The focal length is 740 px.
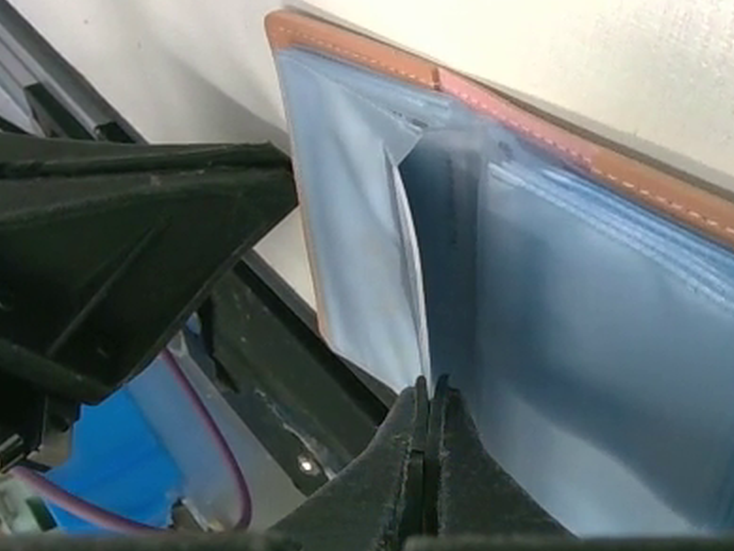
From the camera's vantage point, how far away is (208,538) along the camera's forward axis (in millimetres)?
35

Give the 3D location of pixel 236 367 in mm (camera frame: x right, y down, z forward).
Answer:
(-64, 46, 379)

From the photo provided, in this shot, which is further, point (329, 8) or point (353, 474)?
point (329, 8)

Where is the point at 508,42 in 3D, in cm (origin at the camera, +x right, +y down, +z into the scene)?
(2.4, -4.0, 12.7)

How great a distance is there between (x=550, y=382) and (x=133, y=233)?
4.67 inches

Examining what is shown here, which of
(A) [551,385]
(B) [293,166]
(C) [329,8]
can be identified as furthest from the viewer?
(B) [293,166]

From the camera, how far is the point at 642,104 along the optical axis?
0.11m

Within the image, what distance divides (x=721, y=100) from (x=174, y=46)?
204 mm

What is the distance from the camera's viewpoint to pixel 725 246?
10.3cm

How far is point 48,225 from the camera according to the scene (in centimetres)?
19.7

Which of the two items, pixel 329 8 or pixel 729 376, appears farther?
pixel 329 8

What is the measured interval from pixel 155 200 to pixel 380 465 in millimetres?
123

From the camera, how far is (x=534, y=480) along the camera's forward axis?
17.2 cm

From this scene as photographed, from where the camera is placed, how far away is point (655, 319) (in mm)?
116

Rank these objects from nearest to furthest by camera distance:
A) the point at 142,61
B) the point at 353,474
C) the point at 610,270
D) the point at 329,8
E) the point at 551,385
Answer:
1. the point at 353,474
2. the point at 610,270
3. the point at 551,385
4. the point at 329,8
5. the point at 142,61

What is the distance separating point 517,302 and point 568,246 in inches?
0.89

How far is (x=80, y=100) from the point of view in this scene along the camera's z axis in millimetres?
406

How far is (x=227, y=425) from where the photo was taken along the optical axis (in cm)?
46.1

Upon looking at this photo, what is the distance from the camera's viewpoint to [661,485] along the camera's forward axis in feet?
0.43

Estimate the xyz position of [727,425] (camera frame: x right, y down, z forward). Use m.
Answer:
(0.058, 0.024, 0.112)

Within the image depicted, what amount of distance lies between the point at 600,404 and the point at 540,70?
6.3 cm

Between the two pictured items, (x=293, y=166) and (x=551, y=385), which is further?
(x=293, y=166)

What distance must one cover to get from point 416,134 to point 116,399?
688 mm
